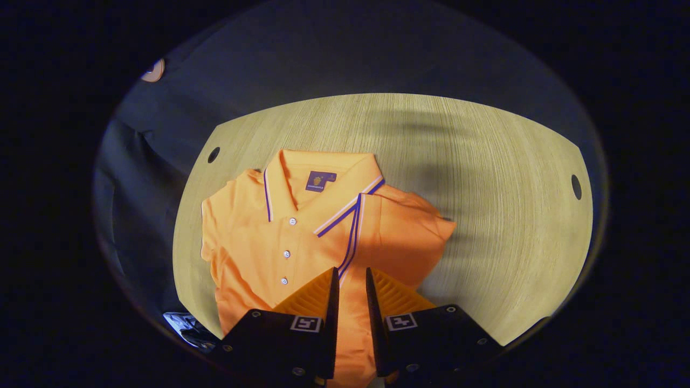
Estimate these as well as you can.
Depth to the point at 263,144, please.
11 inches

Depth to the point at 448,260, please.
6 inches

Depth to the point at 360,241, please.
7 inches

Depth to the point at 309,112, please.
11 inches

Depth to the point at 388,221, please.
7 inches

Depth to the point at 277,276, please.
8 inches

